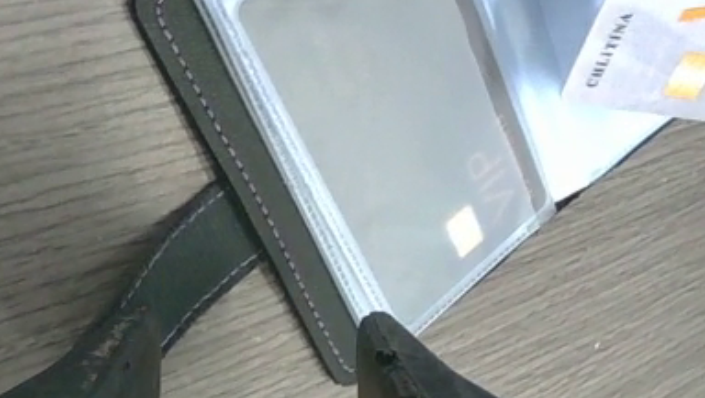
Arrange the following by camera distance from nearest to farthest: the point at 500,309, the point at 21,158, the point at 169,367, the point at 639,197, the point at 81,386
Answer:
the point at 81,386, the point at 21,158, the point at 169,367, the point at 500,309, the point at 639,197

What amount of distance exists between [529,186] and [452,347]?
0.05m

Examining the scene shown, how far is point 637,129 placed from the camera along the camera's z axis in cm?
22.5

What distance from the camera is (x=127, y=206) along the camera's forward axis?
0.511ft

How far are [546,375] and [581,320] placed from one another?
0.02m

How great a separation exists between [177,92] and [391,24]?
4.9cm

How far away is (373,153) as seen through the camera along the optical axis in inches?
6.95

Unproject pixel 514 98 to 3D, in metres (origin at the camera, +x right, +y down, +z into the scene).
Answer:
(0.038, -0.024, 0.198)

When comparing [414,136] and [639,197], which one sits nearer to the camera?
[414,136]

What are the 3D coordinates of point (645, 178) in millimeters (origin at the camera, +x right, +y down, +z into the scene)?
(86, -6, 246)

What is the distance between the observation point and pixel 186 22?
0.15 metres

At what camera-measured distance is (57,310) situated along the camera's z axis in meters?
0.15

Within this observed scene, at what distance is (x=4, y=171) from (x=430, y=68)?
0.09m

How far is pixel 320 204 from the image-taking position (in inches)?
6.74

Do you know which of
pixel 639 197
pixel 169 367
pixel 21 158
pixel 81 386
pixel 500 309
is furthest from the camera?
pixel 639 197

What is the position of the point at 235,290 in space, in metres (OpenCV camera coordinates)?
(-0.026, 0.020, 0.173)

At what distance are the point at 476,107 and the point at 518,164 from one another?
20 millimetres

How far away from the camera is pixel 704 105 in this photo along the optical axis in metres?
0.19

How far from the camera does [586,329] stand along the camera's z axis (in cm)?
24.4

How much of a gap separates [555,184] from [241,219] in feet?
0.28

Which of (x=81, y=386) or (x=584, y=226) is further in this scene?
(x=584, y=226)

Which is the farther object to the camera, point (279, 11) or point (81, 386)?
point (279, 11)

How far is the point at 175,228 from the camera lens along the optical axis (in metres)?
0.16
